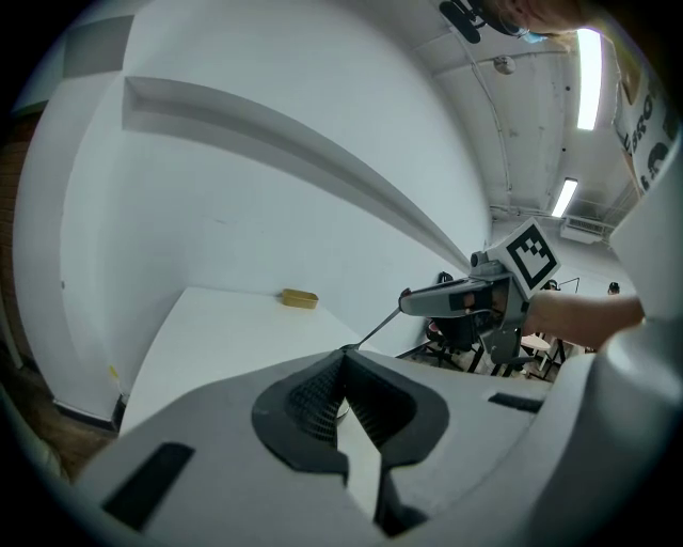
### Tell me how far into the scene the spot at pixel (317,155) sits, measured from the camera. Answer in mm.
about 705 mm

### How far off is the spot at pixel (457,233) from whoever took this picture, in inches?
about 64 in

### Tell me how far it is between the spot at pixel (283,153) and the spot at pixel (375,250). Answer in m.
about 0.79 m

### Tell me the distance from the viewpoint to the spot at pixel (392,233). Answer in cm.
about 117 cm

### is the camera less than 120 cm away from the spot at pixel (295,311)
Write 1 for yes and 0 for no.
1

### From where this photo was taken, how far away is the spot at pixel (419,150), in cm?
about 93 cm

